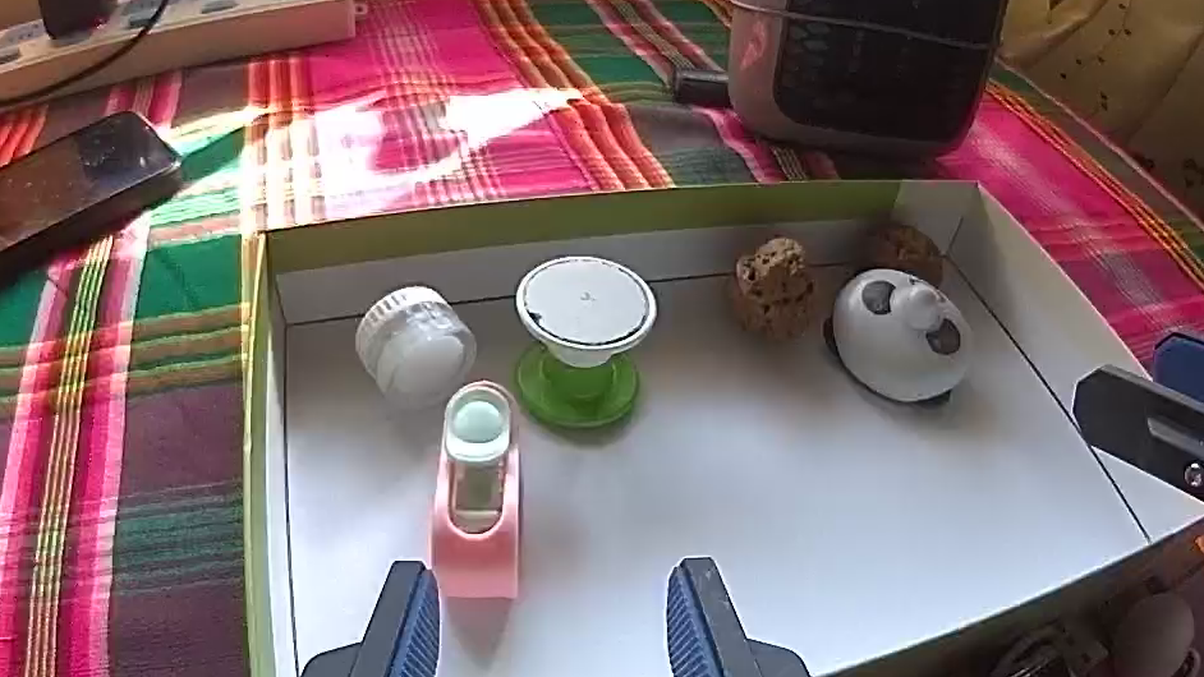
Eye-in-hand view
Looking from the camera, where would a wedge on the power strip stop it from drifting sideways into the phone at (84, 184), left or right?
left
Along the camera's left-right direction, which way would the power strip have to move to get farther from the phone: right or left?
right
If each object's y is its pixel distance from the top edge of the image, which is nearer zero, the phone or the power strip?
the power strip
